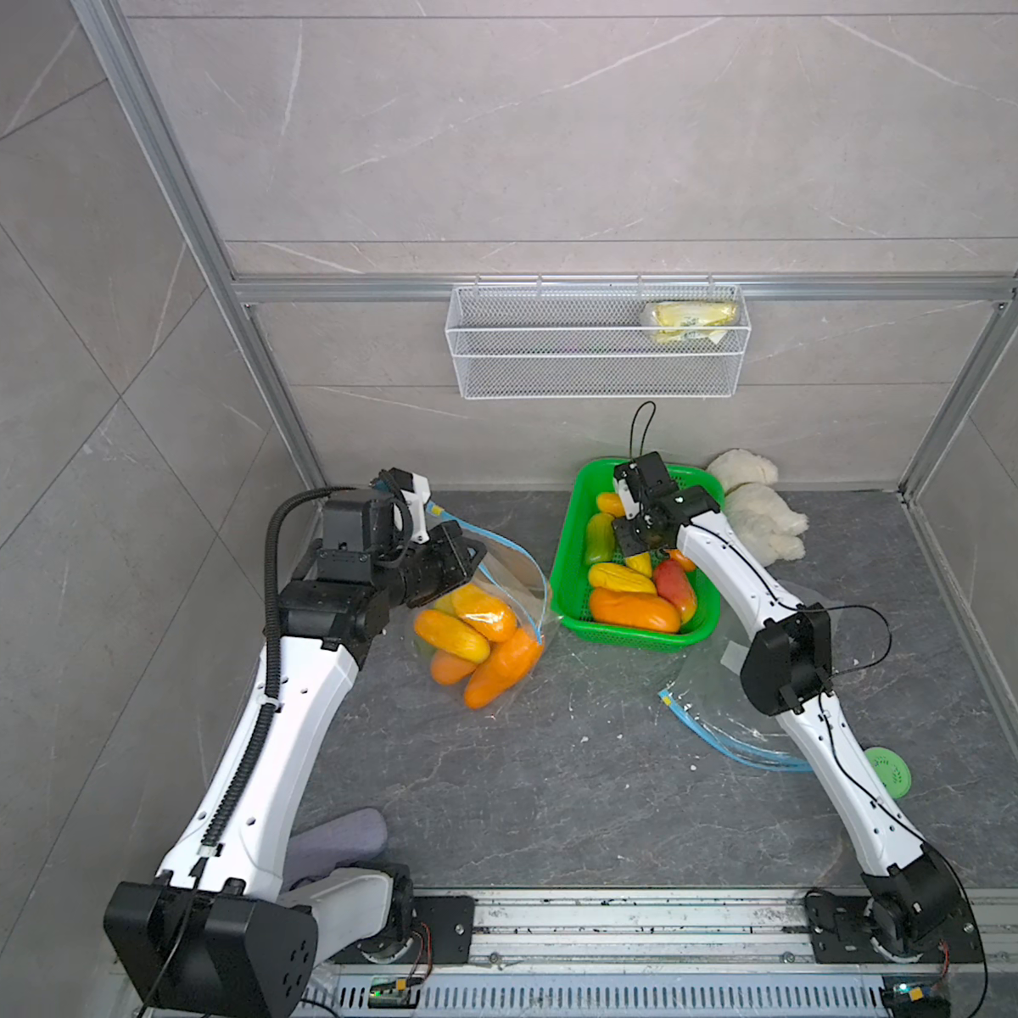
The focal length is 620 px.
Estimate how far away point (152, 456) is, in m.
0.797
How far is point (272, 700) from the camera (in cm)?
45.9
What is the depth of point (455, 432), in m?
1.164
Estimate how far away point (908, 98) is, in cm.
76.2
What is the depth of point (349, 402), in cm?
111.4
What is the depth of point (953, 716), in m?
0.936
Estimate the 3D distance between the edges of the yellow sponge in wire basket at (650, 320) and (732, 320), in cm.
11.6
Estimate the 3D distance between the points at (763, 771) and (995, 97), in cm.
92.0
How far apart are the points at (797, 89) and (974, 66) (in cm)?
21.3
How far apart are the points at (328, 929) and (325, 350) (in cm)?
84.7
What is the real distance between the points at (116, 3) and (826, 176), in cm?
86.7
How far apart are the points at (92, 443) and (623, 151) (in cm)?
72.9
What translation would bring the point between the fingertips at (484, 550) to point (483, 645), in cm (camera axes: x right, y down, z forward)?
-2.3, 13.7, 12.4
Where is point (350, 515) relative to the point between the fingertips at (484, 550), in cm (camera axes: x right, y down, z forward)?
-8.3, -3.4, -21.2
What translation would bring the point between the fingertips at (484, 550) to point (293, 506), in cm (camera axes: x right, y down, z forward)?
-15.7, -4.4, -16.4
